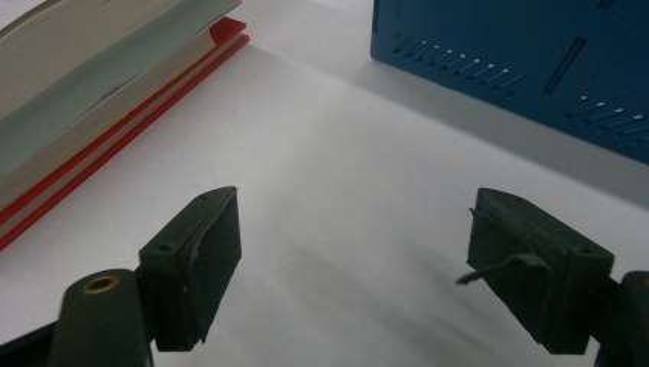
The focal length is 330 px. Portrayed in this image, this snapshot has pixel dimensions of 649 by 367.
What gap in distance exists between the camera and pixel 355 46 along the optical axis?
18.5 centimetres

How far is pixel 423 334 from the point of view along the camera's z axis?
0.107m

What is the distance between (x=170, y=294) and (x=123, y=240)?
85 millimetres

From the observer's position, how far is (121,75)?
0.442 feet

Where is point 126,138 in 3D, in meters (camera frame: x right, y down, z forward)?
(-0.092, -0.021, 0.155)

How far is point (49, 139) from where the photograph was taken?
4.90 inches

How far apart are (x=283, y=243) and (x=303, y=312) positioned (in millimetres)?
26

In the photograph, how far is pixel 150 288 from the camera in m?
0.063

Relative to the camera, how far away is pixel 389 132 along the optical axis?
0.496 feet

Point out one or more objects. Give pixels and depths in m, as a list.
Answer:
- stacked books (92,84): 0.127 m

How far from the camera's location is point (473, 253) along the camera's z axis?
0.297 feet

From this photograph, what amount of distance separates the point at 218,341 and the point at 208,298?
0.157 feet

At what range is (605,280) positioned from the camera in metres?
0.061

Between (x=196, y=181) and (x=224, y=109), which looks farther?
(x=224, y=109)

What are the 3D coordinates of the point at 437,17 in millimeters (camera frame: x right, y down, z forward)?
(48, -71, 140)

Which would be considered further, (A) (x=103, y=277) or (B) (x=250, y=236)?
(B) (x=250, y=236)

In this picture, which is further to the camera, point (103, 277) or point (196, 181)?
point (196, 181)

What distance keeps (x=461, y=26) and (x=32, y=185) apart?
0.609 feet
